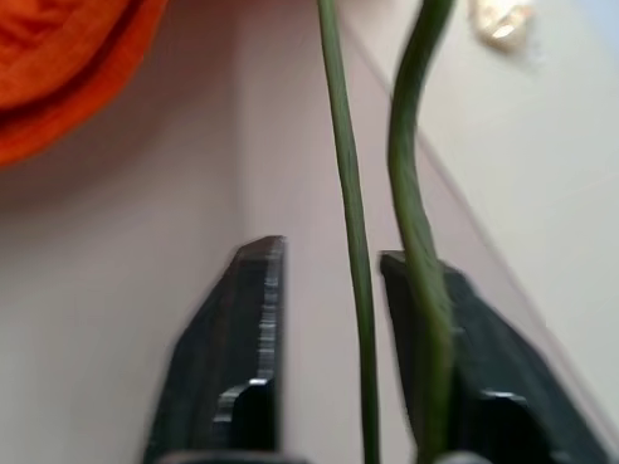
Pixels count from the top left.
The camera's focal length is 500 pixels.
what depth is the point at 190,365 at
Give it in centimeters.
Around 6.4 centimeters.

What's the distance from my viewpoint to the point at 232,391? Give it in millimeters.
Looks like 59 millimeters.

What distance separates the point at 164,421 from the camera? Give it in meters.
I'd estimate 0.059 meters.

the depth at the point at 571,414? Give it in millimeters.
About 64 millimeters.

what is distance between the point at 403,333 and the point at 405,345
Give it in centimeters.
Close to 0.2 centimeters.

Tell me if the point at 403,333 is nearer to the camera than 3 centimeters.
no

